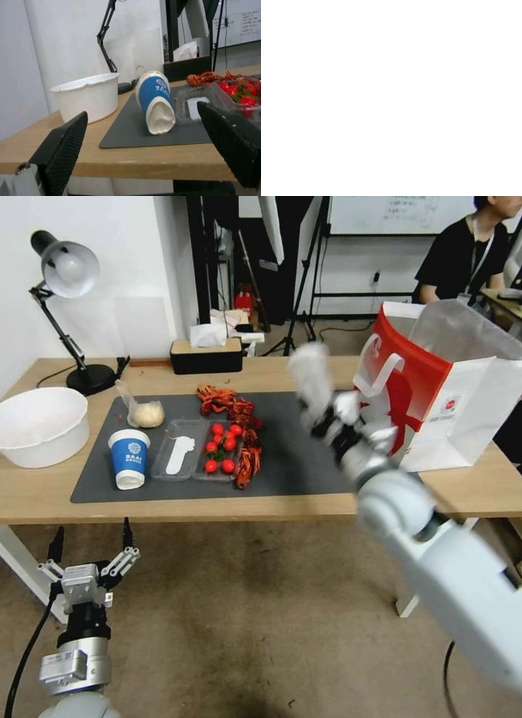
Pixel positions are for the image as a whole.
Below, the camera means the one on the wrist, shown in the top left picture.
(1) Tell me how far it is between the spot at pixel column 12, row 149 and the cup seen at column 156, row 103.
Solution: Around 39.1 centimetres, point to point.
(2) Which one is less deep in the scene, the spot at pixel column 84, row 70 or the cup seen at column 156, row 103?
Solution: It looks like the cup seen at column 156, row 103 is nearer.
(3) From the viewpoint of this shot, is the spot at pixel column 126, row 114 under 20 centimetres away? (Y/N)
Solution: N
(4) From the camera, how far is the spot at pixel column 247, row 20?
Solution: Depth: 218.1 centimetres.
